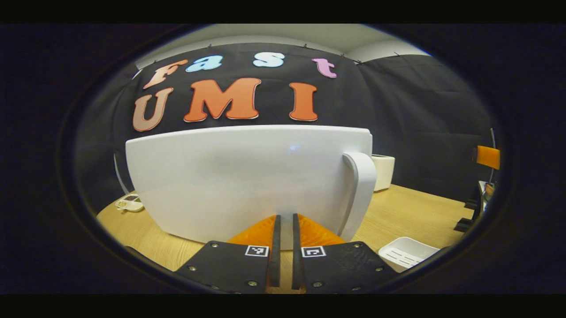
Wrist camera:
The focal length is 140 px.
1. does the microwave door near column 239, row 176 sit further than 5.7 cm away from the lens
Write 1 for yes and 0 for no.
1
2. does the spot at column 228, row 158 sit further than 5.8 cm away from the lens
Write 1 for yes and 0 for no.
1
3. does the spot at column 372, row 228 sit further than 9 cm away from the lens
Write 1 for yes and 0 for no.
1
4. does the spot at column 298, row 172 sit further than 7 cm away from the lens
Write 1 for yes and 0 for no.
1
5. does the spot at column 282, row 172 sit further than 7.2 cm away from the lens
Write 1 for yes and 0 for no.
1
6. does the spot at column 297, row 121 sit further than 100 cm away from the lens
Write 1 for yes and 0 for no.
0
